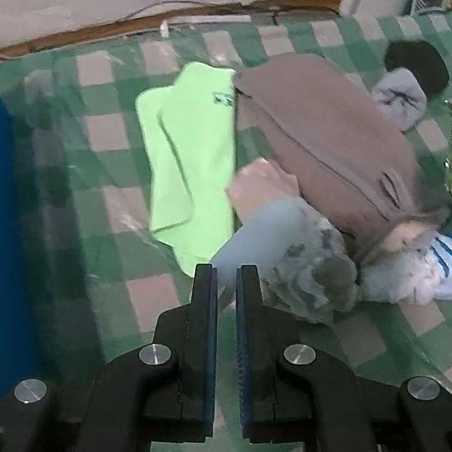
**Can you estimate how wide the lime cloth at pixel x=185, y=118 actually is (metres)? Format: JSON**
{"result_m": 0.064}

